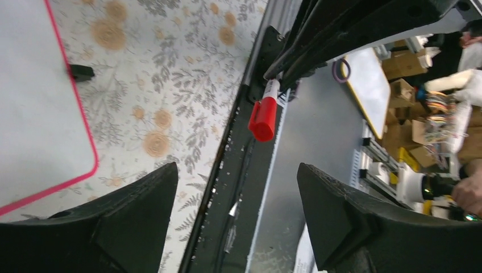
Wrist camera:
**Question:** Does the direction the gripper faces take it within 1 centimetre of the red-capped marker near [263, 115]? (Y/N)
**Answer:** N.

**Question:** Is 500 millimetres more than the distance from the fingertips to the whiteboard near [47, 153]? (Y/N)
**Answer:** Y.

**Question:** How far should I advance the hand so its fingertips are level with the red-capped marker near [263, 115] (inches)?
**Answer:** 0.8

